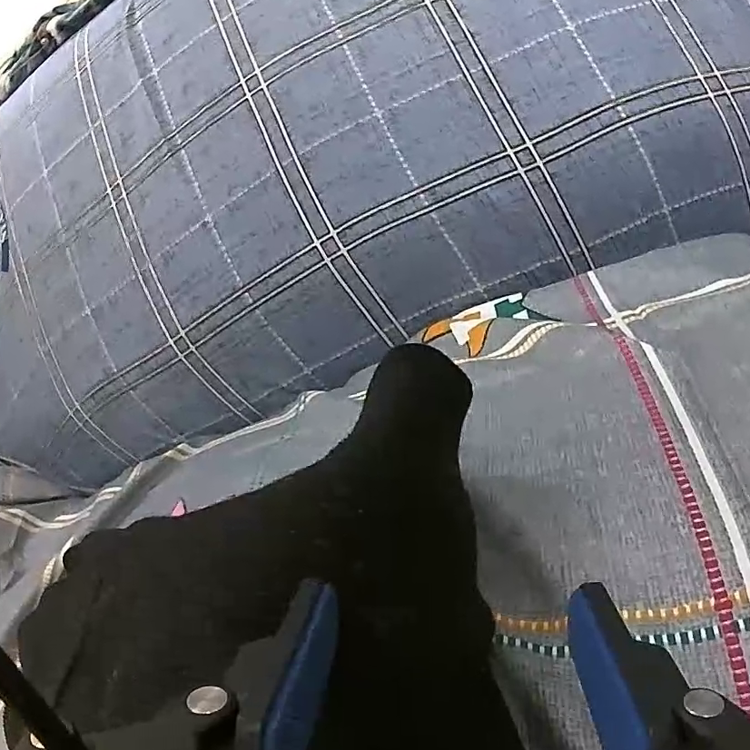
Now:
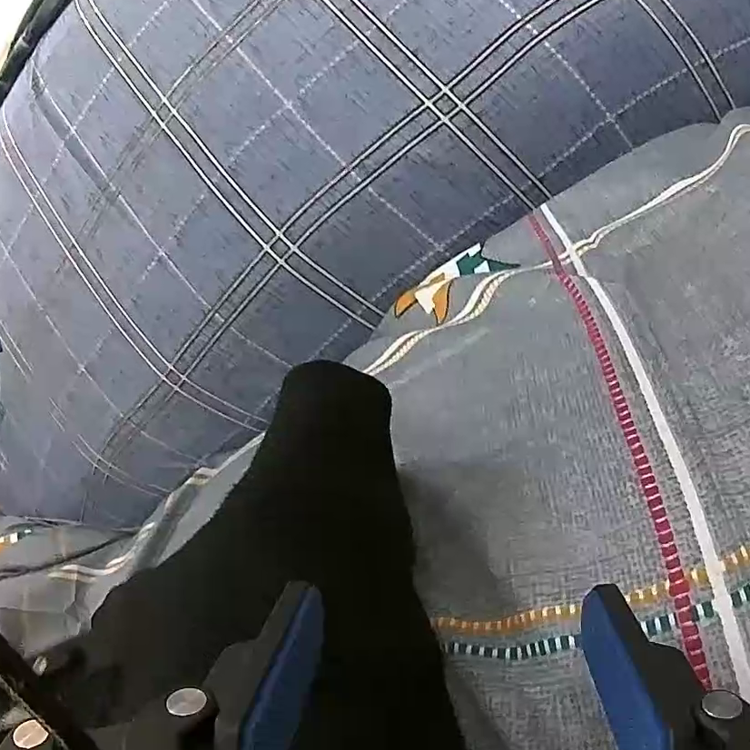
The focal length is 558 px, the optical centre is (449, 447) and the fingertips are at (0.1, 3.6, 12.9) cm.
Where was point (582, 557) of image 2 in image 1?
[633, 572]
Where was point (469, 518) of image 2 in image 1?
[519, 529]
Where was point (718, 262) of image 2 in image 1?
out of view
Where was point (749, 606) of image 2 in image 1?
out of view
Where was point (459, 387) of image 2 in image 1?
[503, 414]
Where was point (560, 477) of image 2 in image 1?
[611, 503]
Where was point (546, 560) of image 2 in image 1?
[597, 572]
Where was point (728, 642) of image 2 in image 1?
out of view
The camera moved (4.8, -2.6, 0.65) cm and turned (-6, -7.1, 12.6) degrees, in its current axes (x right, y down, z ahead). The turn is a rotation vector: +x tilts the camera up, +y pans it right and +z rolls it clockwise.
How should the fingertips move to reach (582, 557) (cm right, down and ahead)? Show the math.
Match in image 1: (633, 572)
Lens distortion: small
Corrected for the turn = (633, 572) rotated by (6, 7.1, -12.6) degrees = (727, 465)
Disparity in x = 727 − 582 = 145 px
Pixels from centre = 727 − 449 = 278 px
Depth = (focal length × move right − pixels from centre × move ahead) ÷ disparity = (558 × 4.8 − 278 × 0.65) ÷ 145 = (2678.4 − 180.7) ÷ 145 = 2497.7 ÷ 145 = 17.2 cm
Right of the camera = (x − centre x) × depth ÷ focal length = (582 − 449) × 17.2 ÷ 558 = 4.1 cm
Down from the camera = (y − centre y) × depth ÷ focal length = (557 − 447) × 17.2 ÷ 558 = 3.4 cm
Offset = (right, down, depth) − fingertips = (4.1, 3.4, 17.2) − (0.1, 3.6, 12.9) = (4.0, -0.2, 4.3) cm
Between the fingers? no
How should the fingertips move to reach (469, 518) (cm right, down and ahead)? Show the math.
Match in image 1: (519, 529)
Lens distortion: small
Corrected for the turn = (519, 529) rotated by (6, 7.1, -12.6) degrees = (600, 447)
Disparity in x = 600 − 469 = 131 px
Pixels from centre = 600 − 449 = 151 px
Depth = (focal length × move right − pixels from centre × move ahead) ÷ disparity = (558 × 4.8 − 151 × 0.65) ÷ 131 = (2678.4 − 98.15) ÷ 131 = 2580.25 ÷ 131 = 19.7 cm
Right of the camera = (x − centre x) × depth ÷ focal length = (469 − 449) × 19.7 ÷ 558 = 0.7 cm
Down from the camera = (y − centre y) × depth ÷ focal length = (518 − 447) × 19.7 ÷ 558 = 2.5 cm
Offset = (right, down, depth) − fingertips = (0.7, 2.5, 19.7) − (0.1, 3.6, 12.9) = (0.6, -1.1, 6.8) cm
Between the fingers? no
